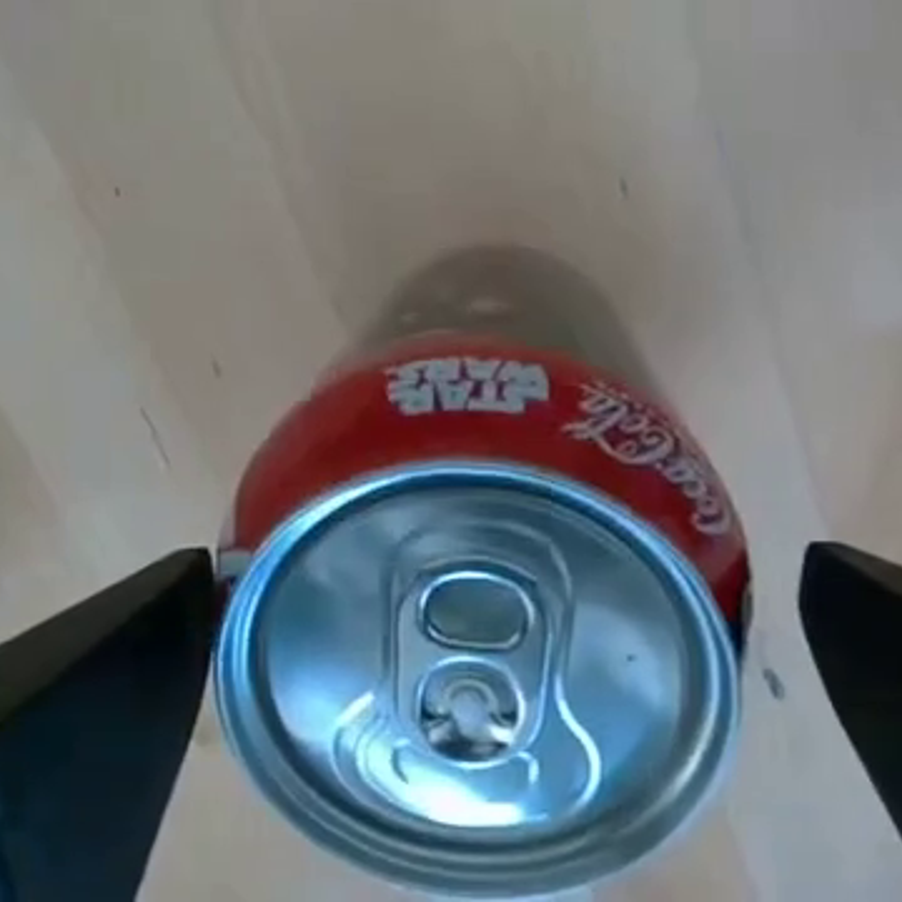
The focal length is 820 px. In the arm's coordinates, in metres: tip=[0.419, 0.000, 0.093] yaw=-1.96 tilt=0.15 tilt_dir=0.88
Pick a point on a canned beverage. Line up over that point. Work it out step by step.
Canned beverage: at (484, 559)
Spot straight below the gripper: (509, 589)
Offset right in the image ≈ -0.002 m
Offset up in the image ≈ 0.011 m
Image right, in the arm's axes = (cos(yaw), sin(yaw)) = (cos(-1.96), sin(-1.96)) = (-0.379, -0.925)
Image up, in the arm's axes = (-sin(yaw), cos(yaw)) = (0.925, -0.379)
Move = offset right * image right + offset up * image up = -0.002 * (-0.379, -0.925) + 0.011 * (0.925, -0.379) = (0.011, -0.002) m
Goal = tip + move = (0.419, 0.000) + (0.011, -0.002) = (0.430, -0.002) m
Length of the move = sqrt(0.011^2 + (-0.002)^2) = 0.011 m
Lined up already (within 0.02 m)? 0.011 < 0.02, so yes
